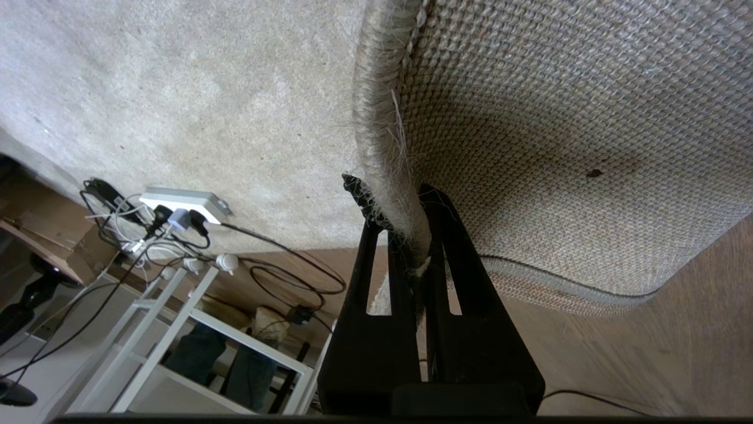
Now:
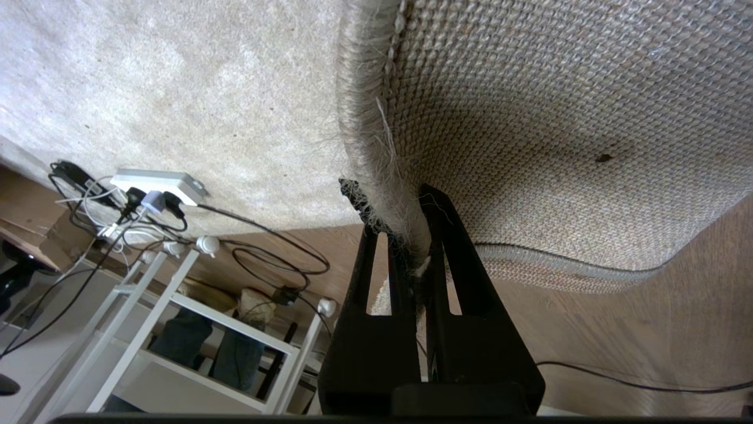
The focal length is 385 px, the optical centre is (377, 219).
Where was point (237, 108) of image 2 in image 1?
[266, 133]
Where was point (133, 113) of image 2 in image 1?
[167, 136]
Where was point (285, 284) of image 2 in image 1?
[300, 303]
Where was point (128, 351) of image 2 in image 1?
[146, 365]
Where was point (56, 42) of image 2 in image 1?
[104, 71]
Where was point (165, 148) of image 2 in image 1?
[194, 169]
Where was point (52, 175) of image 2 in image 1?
[83, 192]
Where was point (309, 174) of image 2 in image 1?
[331, 197]
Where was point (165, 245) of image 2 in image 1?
[185, 261]
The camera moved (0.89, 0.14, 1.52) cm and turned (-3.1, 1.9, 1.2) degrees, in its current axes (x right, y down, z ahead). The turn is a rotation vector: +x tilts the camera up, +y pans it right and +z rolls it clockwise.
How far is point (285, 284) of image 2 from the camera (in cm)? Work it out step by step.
In image 1: (300, 303)
Lens distortion: small
With the camera's turn undone = (300, 303) rotated by (3.1, -1.9, -1.2) degrees = (289, 284)
Disparity in x = 289 - 285 = 4 px, too small to triangulate
Depth by eye ≈ 108.2 cm
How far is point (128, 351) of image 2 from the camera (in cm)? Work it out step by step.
In image 1: (146, 365)
Lens distortion: small
With the camera's turn undone = (146, 365) rotated by (3.1, -1.9, -1.2) degrees = (136, 349)
Disparity in x = 136 - 128 = 8 px, too small to triangulate
Depth by eye ≈ 80.5 cm
